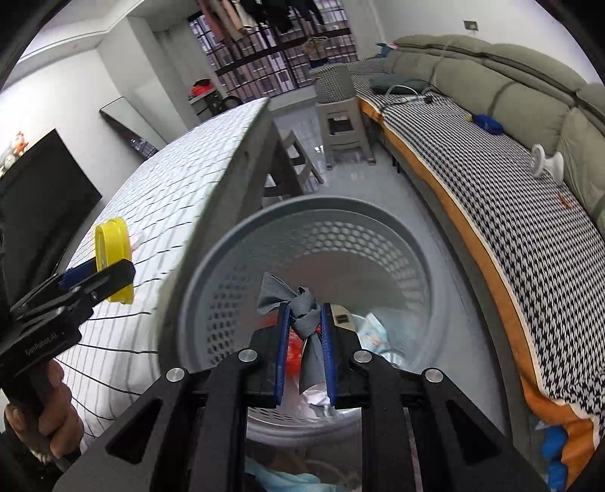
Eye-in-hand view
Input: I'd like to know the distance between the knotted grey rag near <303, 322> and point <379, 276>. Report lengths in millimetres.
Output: I'd say 201 mm.
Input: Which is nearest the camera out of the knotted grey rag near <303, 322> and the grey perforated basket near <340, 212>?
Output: The nearer one is the knotted grey rag.
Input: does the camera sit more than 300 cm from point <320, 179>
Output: No.
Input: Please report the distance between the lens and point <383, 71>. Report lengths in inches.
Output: Point <383, 71> sits about 76.1 in away.
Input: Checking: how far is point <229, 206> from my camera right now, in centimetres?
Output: The depth is 38.4 cm.
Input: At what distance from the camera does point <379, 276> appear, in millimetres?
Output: Its depth is about 294 mm.
